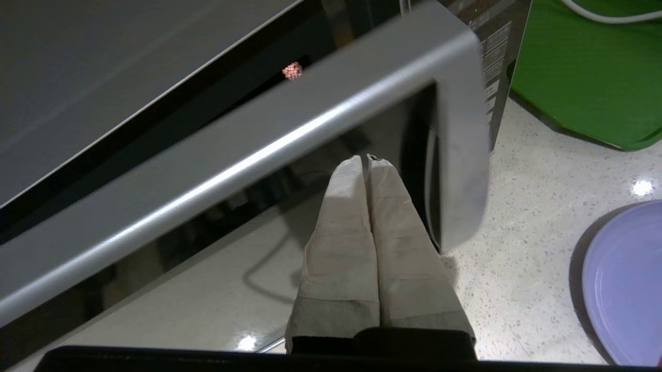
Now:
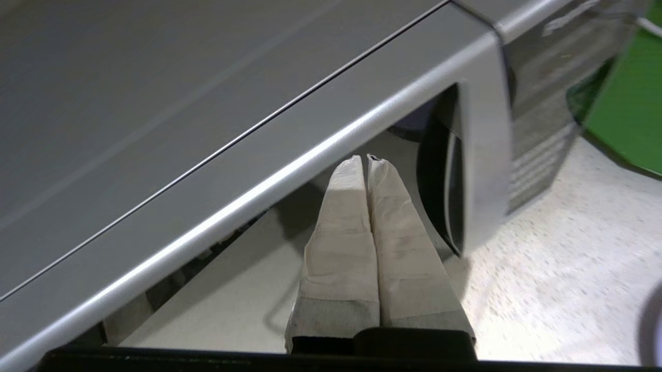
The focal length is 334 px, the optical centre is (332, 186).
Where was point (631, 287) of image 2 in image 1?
[564, 234]
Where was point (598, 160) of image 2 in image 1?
[536, 127]
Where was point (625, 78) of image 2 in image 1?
[556, 53]
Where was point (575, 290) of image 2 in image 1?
[518, 240]
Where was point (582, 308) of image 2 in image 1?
[524, 256]
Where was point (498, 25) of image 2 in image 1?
out of view
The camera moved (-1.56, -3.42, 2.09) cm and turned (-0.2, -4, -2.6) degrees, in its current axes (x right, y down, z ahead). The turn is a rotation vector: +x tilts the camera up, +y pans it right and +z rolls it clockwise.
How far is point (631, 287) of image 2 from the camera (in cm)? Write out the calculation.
Same point in image 1: (564, 234)
Lens distortion: small
Without the rotation = (564, 234) rotated by (0.2, 4, 2.6) degrees = (598, 247)
Disparity in y = 247 - 287 = -40 px
Pixels from centre = 247 - 186 = 61 px
Depth = (focal length * move down - pixels from centre * move ahead) / disparity = (334 * (-3.42) - 61 * 2.09) / (-40) = (-1142.28 - 127.49) / (-40) = -1269.77 / (-40) = 31.7 cm
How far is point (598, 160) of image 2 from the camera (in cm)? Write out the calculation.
Same point in image 1: (536, 127)
Lens distortion: small
Without the rotation = (536, 127) rotated by (0.2, 4, 2.6) degrees = (572, 133)
Disparity in y = 133 - 160 = -27 px
Pixels from centre = 133 - 186 = -53 px
Depth = (focal length * move down - pixels from centre * move ahead) / disparity = (334 * (-3.42) - (-53) * 2.09) / (-27) = (-1142.28 - (-110.77)) / (-27) = -1031.51 / (-27) = 38.2 cm
